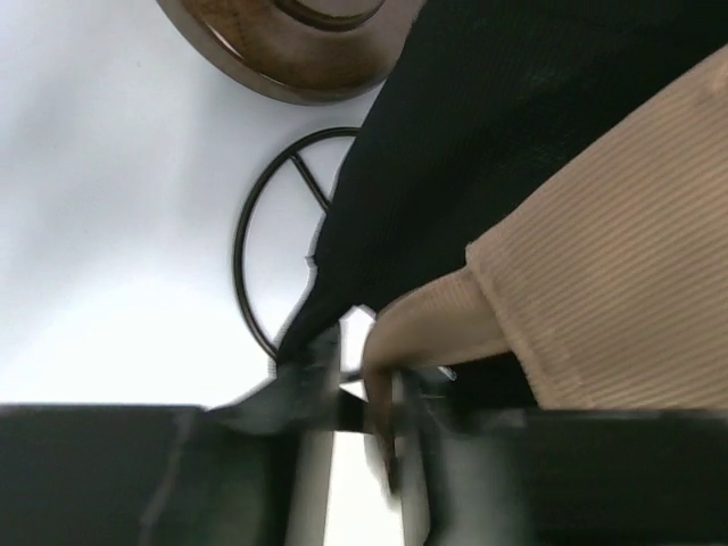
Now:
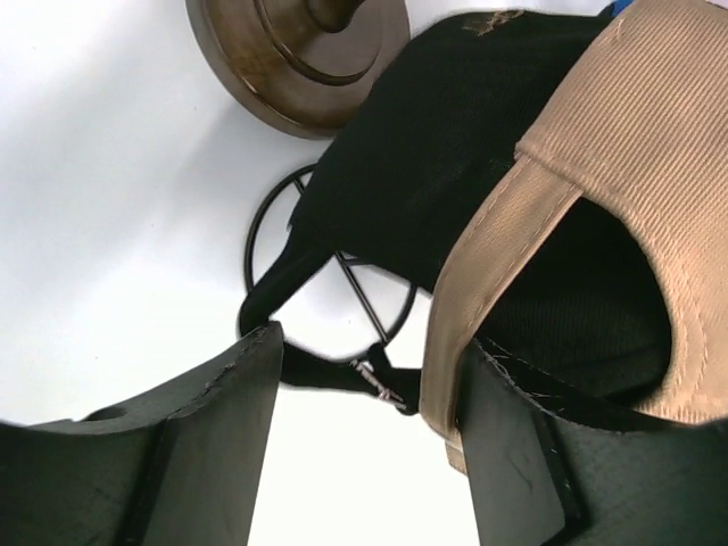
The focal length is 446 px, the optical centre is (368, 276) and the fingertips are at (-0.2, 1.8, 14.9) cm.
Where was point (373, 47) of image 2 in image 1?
out of view
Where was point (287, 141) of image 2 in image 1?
[278, 107]
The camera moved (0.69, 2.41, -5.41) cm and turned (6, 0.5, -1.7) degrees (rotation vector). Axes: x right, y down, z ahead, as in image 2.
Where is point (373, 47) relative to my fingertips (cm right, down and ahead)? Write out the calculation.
Same point in image 1: out of view, so can't triangulate
Estimated depth ≈ 29.7 cm
Right of the camera ≈ 0.4 cm
Down from the camera ≈ -15.4 cm
Offset = (right, down, depth) − fingertips = (0.4, -15.4, 29.7) − (-0.2, 1.8, 14.9) = (0.6, -17.2, 14.8) cm
Would the fingertips close on that exact spot? no
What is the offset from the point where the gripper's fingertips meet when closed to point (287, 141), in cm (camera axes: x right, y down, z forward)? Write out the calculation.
Same point in image 1: (278, 107)
Lens distortion: small
With the camera's turn undone = (278, 107) rotated by (-6, -0.5, 1.7) degrees = (281, 156)
Disparity in y = 156 − 141 = 15 px
Pixels from centre = 156 − 276 = -120 px
Depth = (focal length × move down − pixels from centre × move ahead) ÷ disparity = (446 × 2.41 − (-120) × (-5.41)) ÷ 15 = (1074.86 − 649.2) ÷ 15 = 425.66 ÷ 15 = 28.4 cm
Right of the camera = (x − centre x) × depth ÷ focal length = (287 − 368) × 28.4 ÷ 446 = -5.2 cm
Down from the camera = (y − centre y) × depth ÷ focal length = (141 − 276) × 28.4 ÷ 446 = -8.6 cm
Offset = (right, down, depth) − fingertips = (-5.2, -8.6, 28.4) − (-0.2, 1.8, 14.9) = (-5.0, -10.4, 13.5) cm
Would the fingertips close on that exact spot? no
